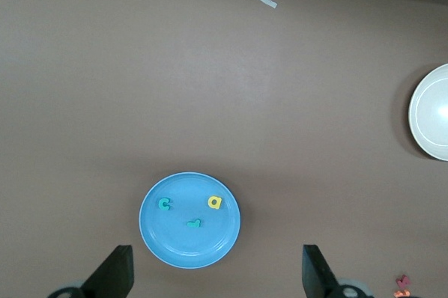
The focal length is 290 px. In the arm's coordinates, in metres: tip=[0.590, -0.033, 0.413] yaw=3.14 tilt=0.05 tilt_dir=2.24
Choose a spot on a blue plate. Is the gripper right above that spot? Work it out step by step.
Blue plate: at (190, 220)
Where the gripper would land: (224, 145)
Gap right in the picture ≈ -0.073 m
Gap up in the picture ≈ -0.150 m
Picture right, in the arm's axes = (cos(yaw), sin(yaw)) = (cos(3.14), sin(3.14)) = (-1.000, 0.002)
Picture up, in the arm's axes = (-sin(yaw), cos(yaw)) = (-0.002, -1.000)
Move = gap right × picture right + gap up × picture up = -0.073 × (-1.000, 0.002) + (-0.150) × (-0.002, -1.000) = (0.073, 0.150) m
Target = tip + move = (0.590, -0.033) + (0.073, 0.150) = (0.663, 0.117) m
Distance to move = √(0.073² + 0.150²) = 0.167 m
Lined up (within 0.02 m)? 0.167 ≥ 0.02, so no
